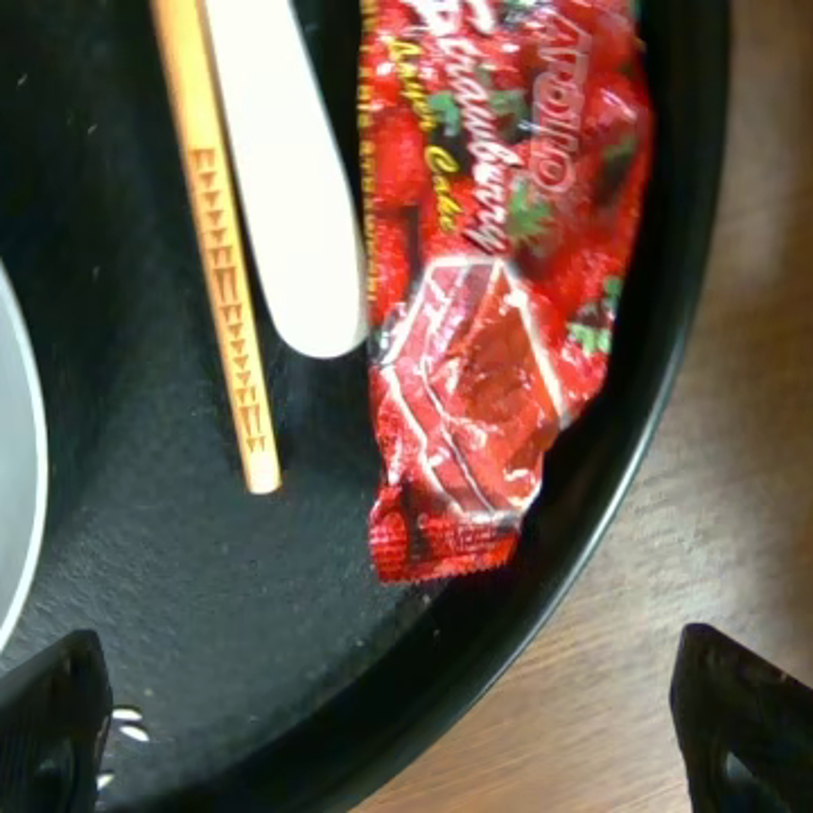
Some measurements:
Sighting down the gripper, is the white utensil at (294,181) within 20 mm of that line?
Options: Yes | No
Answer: No
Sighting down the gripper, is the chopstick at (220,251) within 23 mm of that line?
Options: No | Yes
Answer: No
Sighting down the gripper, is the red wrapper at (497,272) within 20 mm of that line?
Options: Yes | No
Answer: No
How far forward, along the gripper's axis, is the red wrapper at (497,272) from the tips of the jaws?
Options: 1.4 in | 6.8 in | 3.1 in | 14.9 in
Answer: 3.1 in
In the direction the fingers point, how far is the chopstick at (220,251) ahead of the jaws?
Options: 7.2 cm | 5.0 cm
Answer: 7.2 cm
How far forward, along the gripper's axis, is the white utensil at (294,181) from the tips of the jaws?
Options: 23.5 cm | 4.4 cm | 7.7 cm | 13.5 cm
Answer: 7.7 cm
